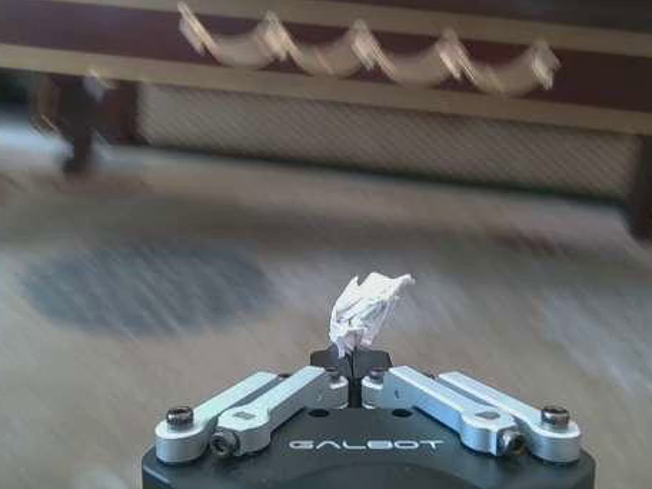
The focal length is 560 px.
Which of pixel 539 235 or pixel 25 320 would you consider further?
pixel 539 235

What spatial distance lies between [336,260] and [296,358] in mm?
380

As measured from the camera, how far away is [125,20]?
698 millimetres

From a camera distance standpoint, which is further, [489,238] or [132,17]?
[489,238]

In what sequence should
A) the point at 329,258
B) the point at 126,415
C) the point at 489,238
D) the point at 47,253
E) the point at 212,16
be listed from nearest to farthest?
1. the point at 126,415
2. the point at 212,16
3. the point at 47,253
4. the point at 329,258
5. the point at 489,238

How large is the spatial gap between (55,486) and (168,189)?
42.21 inches

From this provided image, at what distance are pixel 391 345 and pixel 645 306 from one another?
0.525 meters

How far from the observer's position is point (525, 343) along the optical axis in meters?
0.789

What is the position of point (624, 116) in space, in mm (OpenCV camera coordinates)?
(372, -160, 695)

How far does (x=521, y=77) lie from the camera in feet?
2.256

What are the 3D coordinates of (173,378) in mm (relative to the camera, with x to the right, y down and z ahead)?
(-167, 146, 616)

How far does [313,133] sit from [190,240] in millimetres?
883

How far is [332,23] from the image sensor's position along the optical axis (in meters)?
0.681

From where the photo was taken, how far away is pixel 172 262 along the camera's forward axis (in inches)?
37.59

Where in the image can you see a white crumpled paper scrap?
[368, 299]

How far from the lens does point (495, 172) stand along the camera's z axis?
1849 mm

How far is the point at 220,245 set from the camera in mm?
1067

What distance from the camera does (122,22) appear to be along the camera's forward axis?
2.295 feet
